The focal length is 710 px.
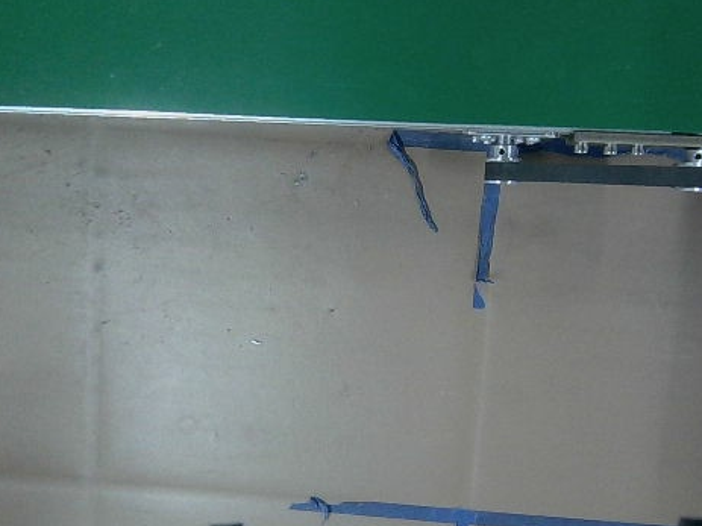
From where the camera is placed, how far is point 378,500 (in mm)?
458

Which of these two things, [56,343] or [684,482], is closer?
[684,482]

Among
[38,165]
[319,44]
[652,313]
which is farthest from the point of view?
[38,165]

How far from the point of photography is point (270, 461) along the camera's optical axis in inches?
18.27

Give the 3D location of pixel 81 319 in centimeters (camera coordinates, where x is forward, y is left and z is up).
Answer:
(47.0, 17.4, -3.7)

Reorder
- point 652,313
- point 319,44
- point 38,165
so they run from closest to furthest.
1. point 319,44
2. point 652,313
3. point 38,165

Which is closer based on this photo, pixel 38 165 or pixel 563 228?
pixel 563 228

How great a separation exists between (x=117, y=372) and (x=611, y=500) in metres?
0.331

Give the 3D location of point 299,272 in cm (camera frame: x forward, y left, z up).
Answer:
(44.9, 3.2, -0.6)

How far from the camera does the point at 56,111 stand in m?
0.384

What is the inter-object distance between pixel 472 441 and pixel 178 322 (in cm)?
20.4

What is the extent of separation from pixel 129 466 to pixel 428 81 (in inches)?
12.45

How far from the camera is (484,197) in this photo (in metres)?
0.429

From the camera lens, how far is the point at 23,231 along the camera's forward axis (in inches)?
18.43

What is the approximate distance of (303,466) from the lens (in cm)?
46.2

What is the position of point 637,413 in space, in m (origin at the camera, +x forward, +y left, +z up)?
(0.431, -0.181, -0.095)

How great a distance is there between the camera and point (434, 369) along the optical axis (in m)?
0.444

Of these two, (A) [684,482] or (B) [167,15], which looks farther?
(A) [684,482]

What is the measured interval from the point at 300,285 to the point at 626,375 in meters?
0.213

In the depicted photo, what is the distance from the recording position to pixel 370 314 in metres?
0.446

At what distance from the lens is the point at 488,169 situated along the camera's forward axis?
1.273ft

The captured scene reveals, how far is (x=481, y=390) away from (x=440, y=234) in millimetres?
103

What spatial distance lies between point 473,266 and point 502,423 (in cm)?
10.3
